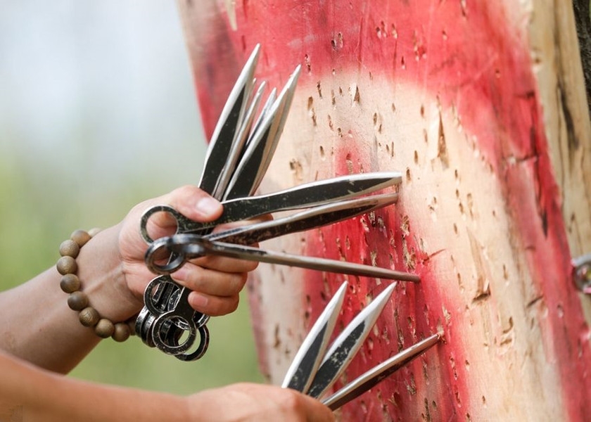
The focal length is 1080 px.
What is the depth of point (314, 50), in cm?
80.7
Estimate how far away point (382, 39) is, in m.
0.71
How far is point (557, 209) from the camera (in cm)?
60.8
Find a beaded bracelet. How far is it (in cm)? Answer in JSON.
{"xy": [81, 297], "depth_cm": 83.1}
